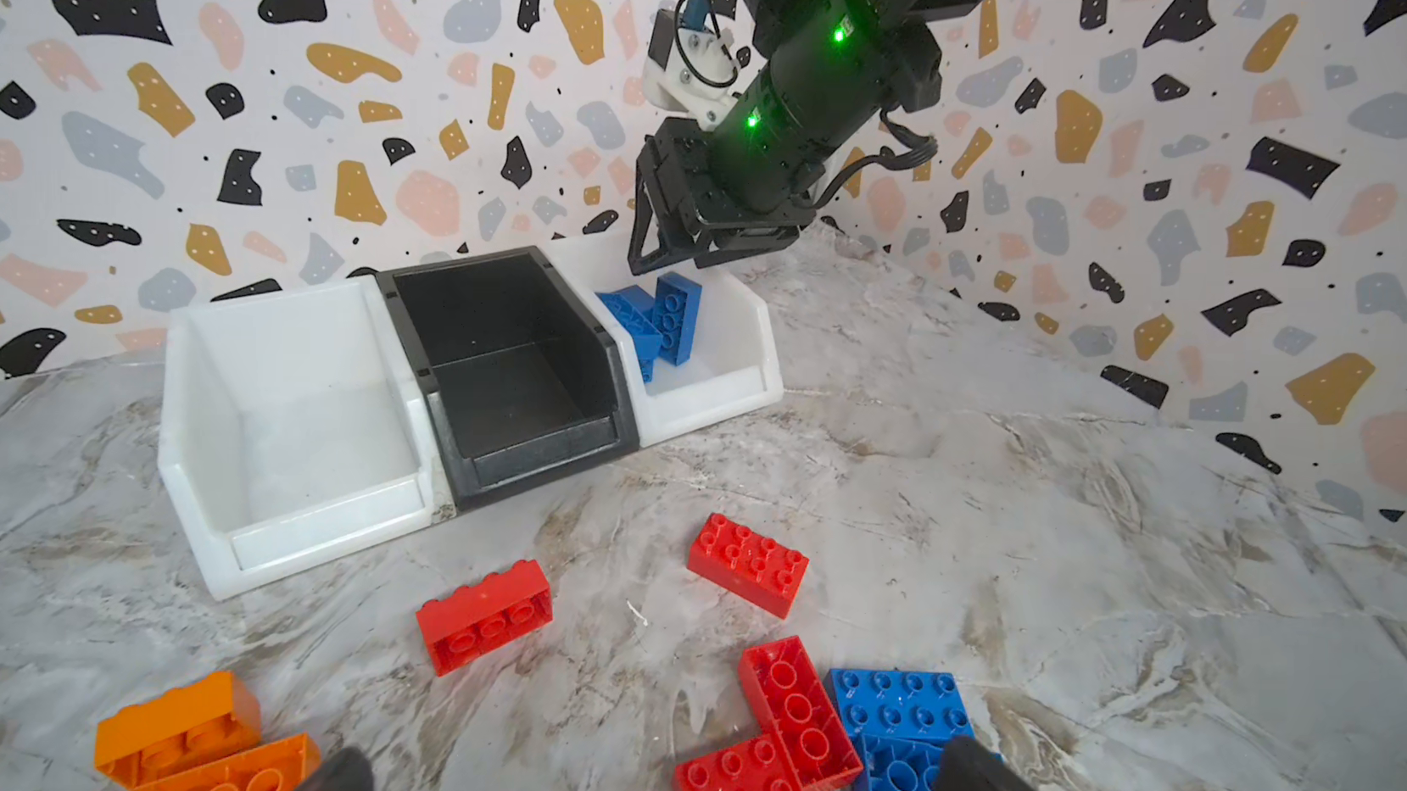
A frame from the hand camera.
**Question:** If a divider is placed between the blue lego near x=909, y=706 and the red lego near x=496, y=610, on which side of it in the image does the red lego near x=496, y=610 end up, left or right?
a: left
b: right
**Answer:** a

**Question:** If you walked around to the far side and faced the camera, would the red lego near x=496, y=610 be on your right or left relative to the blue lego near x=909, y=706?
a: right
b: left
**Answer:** a

